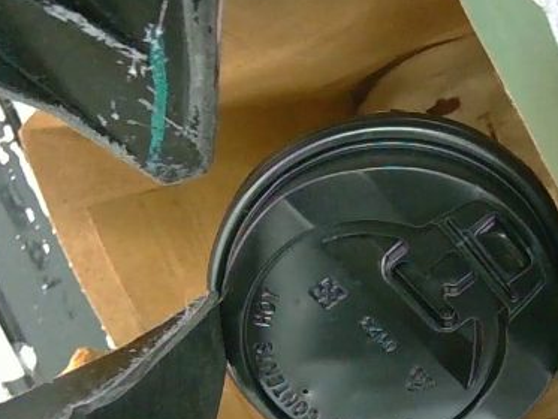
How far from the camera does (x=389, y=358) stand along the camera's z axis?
147 mm

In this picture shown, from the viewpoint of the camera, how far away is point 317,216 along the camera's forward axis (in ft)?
0.456

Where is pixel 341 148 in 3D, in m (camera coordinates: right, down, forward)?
(0.014, -0.013, 0.141)

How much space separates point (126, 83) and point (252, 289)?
54 mm

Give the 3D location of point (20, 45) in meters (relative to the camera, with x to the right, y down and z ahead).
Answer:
(-0.040, -0.026, 0.111)

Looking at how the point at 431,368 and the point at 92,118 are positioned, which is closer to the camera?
the point at 92,118

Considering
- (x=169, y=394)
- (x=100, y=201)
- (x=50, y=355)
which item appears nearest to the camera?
(x=169, y=394)

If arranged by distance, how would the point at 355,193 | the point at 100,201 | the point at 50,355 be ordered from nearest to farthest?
the point at 355,193 < the point at 100,201 < the point at 50,355

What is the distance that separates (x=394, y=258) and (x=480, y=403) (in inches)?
1.68

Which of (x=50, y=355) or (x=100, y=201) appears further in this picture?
(x=50, y=355)

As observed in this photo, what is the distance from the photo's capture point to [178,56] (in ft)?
0.355

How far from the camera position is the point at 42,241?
384 millimetres

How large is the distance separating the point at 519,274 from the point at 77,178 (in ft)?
0.379

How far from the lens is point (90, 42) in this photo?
0.109 meters

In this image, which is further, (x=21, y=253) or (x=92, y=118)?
(x=21, y=253)

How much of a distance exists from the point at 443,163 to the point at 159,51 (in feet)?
0.195

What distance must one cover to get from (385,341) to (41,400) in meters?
0.077

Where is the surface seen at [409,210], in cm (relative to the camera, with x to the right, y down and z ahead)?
(2.8, 0.0, 13.4)

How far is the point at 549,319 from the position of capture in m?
0.135

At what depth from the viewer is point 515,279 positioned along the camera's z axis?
13.4cm

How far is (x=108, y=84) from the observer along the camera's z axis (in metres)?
0.117

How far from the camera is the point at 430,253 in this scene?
13.7 centimetres

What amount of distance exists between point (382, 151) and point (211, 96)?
0.039 m
